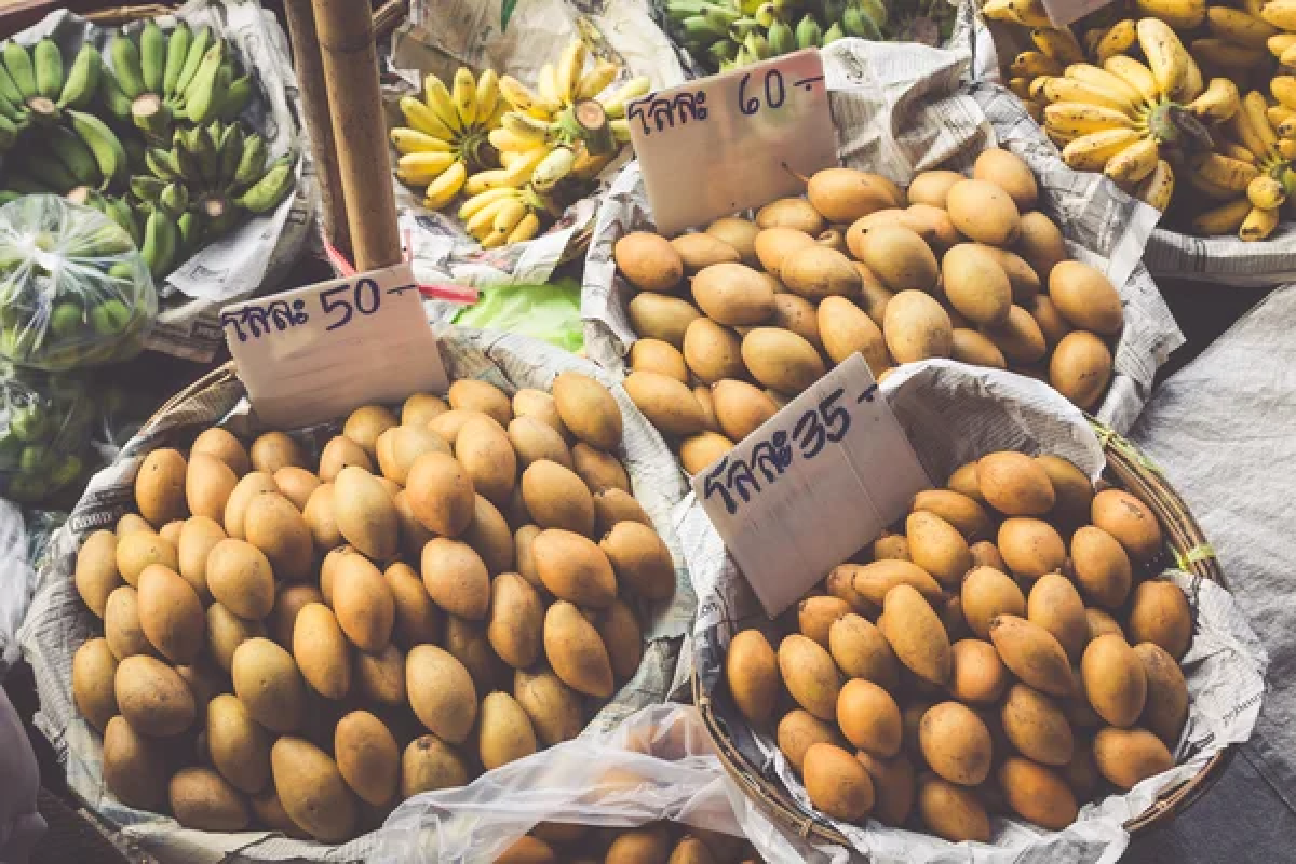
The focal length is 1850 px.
ok so the yellow banana seen at (x=1083, y=119) and the woven bamboo basket seen at (x=1173, y=554), which one is further away from the camera in this shot
The yellow banana.
Which one is closer up, the surface at (x=1094, y=588) or the surface at (x=91, y=96)?
The surface at (x=1094, y=588).
Depth ordering question: the yellow banana bunch seen at (x=1137, y=113) in front of the surface at (x=871, y=646) relative to the camera? (yes/no)
No.
Using depth, how far is the woven bamboo basket seen at (x=1173, y=554) from the yellow banana seen at (x=1083, y=119)? Measure in feet.
1.8 feet.
How much distance separates the camera from the surface at (x=793, y=299)? Measure in feet.
5.4 feet.
